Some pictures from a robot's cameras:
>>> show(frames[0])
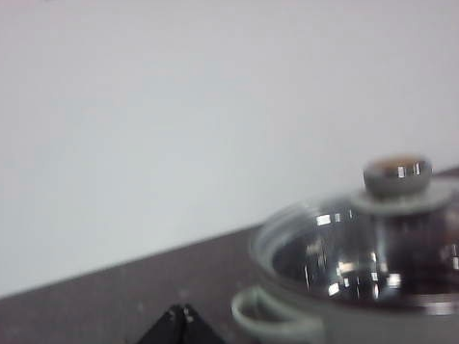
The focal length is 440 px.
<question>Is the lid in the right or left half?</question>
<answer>right</answer>
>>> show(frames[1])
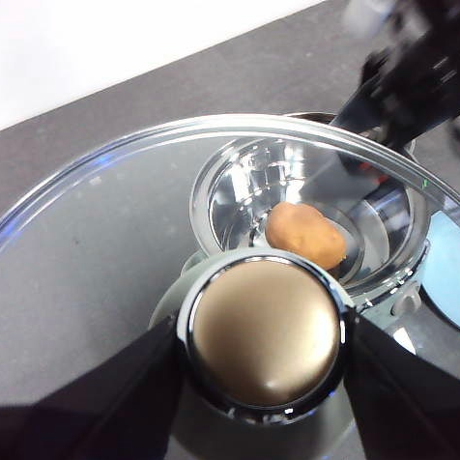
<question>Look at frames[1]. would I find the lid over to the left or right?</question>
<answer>left</answer>
